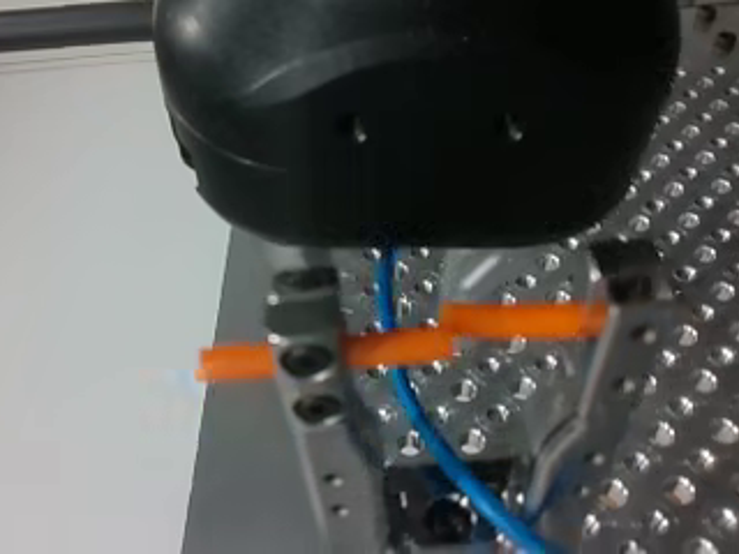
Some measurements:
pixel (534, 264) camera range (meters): 0.28
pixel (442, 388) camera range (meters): 0.24
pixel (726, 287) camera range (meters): 0.27
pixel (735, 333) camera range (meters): 0.26
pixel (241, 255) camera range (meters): 0.30
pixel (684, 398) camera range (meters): 0.24
